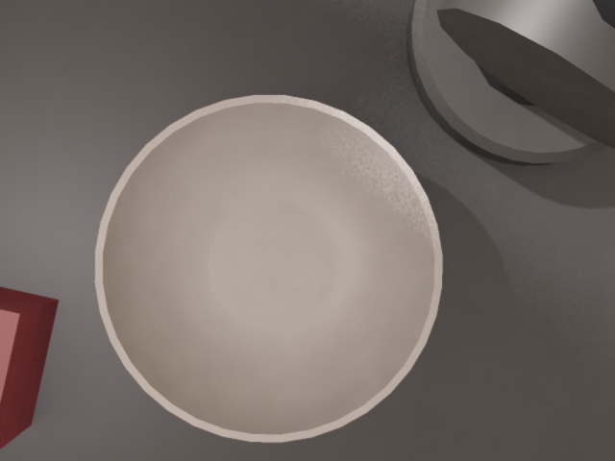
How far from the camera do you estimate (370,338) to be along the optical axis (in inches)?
19.15

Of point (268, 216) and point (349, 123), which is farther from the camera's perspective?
point (268, 216)

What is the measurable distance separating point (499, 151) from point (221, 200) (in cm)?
11.6

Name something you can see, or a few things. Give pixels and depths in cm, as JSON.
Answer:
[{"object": "bowl", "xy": [268, 268], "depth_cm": 49.7}]

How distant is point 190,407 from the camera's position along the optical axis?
467 mm

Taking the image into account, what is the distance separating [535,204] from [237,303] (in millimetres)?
131

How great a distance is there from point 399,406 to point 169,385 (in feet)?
0.32

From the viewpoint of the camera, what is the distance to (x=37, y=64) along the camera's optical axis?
0.50m

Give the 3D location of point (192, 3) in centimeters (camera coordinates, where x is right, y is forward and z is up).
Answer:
(-4.8, 49.9, 9.5)

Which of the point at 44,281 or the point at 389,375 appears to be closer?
the point at 389,375

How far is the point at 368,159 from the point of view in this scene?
18.72 inches

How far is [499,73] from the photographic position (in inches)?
14.29

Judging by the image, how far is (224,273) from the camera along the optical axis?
1.631 feet

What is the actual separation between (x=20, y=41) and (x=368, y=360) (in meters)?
0.20

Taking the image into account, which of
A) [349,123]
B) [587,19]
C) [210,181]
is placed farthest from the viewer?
[210,181]

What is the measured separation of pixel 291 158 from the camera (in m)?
0.49

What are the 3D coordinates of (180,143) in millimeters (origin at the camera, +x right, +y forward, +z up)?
(-50, 471, 34)

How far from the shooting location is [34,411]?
1.638 ft
